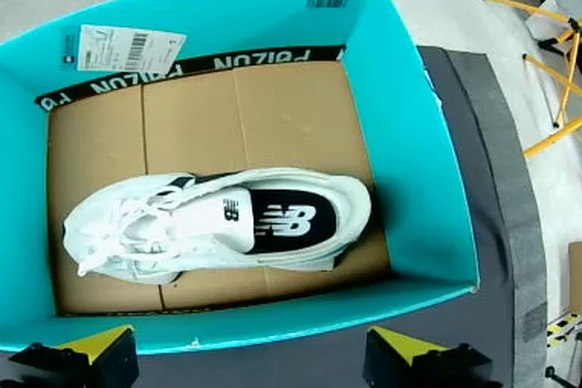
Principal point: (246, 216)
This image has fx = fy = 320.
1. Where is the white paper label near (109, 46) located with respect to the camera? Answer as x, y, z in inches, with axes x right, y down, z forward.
-5.7, -6.8, 10.7
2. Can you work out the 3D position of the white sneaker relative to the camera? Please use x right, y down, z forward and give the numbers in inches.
-3.5, 0.4, 10.1
